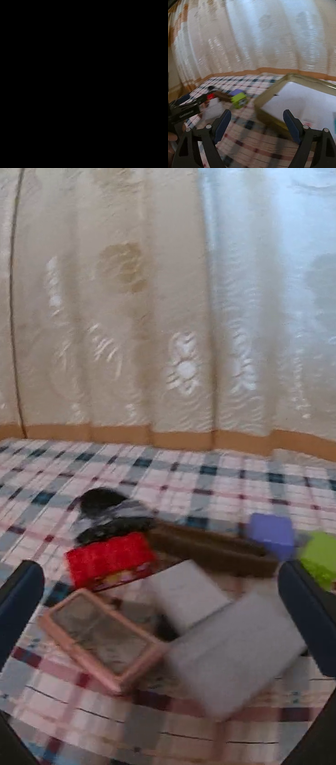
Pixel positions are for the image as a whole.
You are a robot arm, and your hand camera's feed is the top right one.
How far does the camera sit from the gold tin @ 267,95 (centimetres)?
21.7

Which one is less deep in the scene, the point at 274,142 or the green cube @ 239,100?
point at 274,142

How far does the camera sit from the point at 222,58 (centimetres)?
46.7

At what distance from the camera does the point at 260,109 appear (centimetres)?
15.0

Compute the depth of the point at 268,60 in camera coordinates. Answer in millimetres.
371

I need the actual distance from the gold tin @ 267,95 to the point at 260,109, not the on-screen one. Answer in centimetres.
7.4

